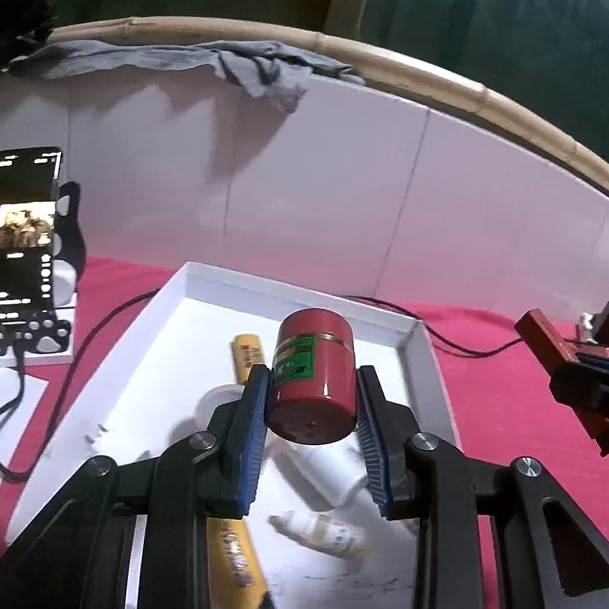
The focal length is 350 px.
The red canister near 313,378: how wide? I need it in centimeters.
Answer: 2.6
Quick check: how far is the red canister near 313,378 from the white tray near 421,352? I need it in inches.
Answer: 9.9
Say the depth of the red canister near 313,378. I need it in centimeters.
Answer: 9.9
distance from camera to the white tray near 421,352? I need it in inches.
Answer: 12.7
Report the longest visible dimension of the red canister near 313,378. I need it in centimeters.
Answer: 4.7
